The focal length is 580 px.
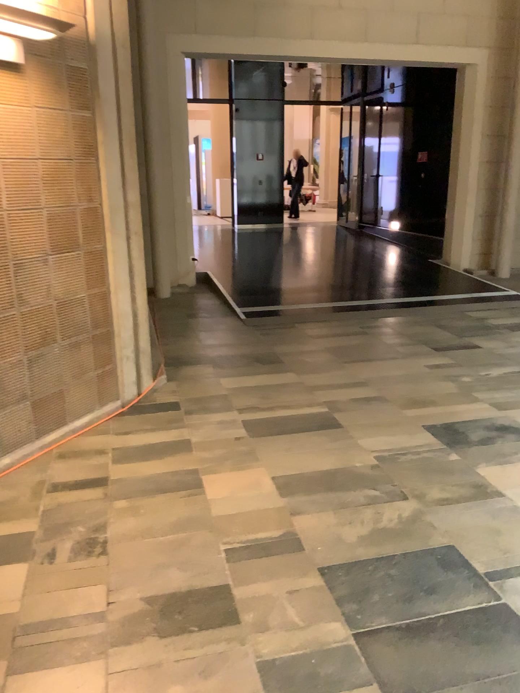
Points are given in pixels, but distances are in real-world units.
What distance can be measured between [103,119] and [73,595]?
260cm

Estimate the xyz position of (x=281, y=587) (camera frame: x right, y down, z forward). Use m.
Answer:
(0.08, 0.91, 2.15)

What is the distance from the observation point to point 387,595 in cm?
210

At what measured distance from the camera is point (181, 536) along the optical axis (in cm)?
247

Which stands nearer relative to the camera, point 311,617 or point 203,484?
point 311,617

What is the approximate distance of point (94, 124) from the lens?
3.37 meters

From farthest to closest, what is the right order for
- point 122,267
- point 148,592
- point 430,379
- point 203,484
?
point 430,379 → point 122,267 → point 203,484 → point 148,592

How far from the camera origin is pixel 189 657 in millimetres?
1843

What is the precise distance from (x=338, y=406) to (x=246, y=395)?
65cm

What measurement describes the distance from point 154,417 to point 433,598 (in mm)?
2111

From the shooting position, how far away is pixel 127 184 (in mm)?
3680

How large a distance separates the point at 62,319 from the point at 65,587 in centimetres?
159

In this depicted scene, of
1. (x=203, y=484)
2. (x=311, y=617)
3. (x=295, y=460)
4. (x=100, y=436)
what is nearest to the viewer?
(x=311, y=617)

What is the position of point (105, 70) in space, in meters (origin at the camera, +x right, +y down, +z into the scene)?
(-0.90, -1.58, 3.33)

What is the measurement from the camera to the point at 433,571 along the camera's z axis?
2230 mm

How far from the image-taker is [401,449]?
3230mm

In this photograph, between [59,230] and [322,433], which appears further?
[322,433]

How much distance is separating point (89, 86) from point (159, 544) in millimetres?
2540

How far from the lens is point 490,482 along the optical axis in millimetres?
2852

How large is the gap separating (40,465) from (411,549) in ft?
6.37

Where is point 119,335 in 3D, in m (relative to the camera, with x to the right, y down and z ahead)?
(-0.94, -0.06, 3.81)

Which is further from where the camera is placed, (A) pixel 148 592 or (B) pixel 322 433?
(B) pixel 322 433

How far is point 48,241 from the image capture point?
3107 mm
